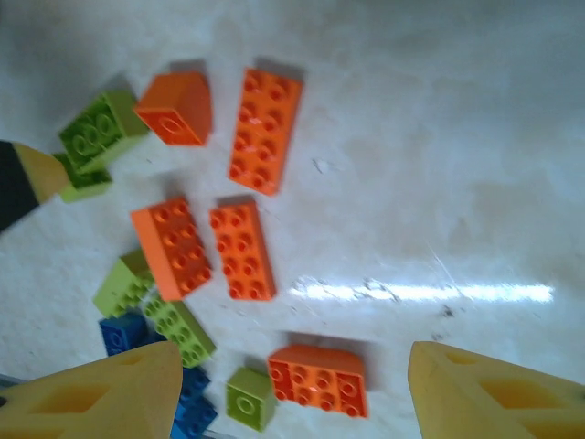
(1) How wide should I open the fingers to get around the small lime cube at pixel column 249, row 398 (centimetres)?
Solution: roughly 4.0 cm
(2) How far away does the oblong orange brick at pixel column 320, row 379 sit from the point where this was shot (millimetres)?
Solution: roughly 211 mm
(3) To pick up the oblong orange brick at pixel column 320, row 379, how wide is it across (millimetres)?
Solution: roughly 37 mm
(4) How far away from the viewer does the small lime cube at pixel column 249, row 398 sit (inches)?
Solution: roughly 9.8 in
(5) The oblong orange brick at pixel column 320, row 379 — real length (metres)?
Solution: roughly 0.063 m
